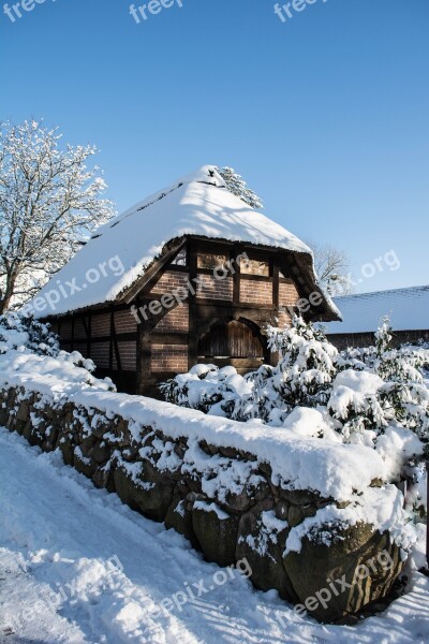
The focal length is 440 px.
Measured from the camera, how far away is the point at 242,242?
990 centimetres

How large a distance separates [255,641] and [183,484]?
51.9 inches

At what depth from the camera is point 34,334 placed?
11.6 metres

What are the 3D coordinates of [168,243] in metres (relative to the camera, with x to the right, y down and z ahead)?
(-0.91, -1.58, 8.89)

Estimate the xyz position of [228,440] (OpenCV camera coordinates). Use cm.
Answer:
(10, 85, 320)

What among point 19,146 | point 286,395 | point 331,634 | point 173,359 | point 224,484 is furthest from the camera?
point 19,146

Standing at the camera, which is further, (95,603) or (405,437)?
(405,437)

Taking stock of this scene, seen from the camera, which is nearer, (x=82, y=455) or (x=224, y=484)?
(x=224, y=484)

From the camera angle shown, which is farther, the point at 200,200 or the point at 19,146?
the point at 19,146

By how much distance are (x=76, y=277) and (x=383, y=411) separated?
34.7ft

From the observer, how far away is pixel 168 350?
368 inches

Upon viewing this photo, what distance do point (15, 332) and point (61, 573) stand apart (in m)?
8.99

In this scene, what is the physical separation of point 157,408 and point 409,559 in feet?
7.49

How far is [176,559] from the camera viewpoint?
3225 millimetres

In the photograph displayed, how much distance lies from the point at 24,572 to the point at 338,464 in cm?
222

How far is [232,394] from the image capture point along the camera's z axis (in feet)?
17.3

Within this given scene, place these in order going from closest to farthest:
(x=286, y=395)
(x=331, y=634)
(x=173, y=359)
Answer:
(x=331, y=634)
(x=286, y=395)
(x=173, y=359)

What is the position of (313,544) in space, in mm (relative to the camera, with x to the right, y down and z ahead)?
(567, 1273, 2539)

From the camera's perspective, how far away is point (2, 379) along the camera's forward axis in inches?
313

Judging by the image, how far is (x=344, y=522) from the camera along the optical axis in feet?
8.25

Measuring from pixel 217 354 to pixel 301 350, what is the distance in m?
6.29

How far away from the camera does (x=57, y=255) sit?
74.0 ft

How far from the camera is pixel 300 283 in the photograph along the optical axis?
11.5m
